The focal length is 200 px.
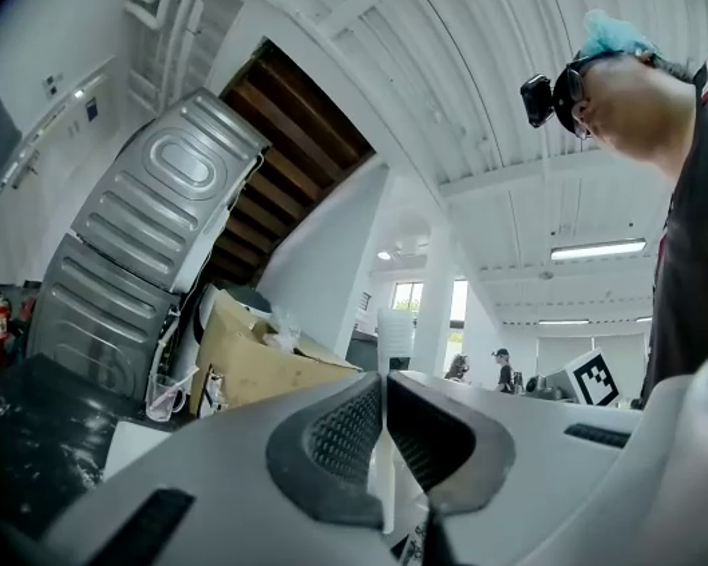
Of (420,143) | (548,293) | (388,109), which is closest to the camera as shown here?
(388,109)

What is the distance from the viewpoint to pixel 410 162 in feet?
4.888

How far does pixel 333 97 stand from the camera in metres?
1.140

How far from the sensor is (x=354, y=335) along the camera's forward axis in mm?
1452

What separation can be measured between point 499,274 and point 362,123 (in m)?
3.091

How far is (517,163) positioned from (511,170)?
0.092m

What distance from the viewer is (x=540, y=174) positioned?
3.791ft

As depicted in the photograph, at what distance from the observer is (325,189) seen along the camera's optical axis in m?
1.907

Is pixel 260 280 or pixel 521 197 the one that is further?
pixel 260 280

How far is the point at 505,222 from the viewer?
200.7 centimetres

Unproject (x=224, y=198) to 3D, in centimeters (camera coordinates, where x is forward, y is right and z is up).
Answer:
(78.9, -58.1, 36.6)

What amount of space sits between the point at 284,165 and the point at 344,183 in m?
0.591

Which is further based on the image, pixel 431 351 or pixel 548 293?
pixel 548 293

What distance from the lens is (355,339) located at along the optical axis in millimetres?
1442

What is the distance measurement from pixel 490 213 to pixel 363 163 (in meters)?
1.559

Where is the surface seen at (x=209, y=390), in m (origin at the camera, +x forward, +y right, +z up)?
(0.453, -0.388, -0.284)

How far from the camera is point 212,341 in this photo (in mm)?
661

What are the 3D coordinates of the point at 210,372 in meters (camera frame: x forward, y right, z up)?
(0.487, -0.401, -0.249)

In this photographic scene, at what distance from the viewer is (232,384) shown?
0.560 meters

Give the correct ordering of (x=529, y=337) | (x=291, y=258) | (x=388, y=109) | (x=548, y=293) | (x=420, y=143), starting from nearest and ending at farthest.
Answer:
(x=388, y=109), (x=420, y=143), (x=291, y=258), (x=548, y=293), (x=529, y=337)

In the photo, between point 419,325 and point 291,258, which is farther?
point 291,258

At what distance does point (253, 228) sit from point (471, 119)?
237.1 centimetres

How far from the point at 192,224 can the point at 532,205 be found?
279.1 centimetres
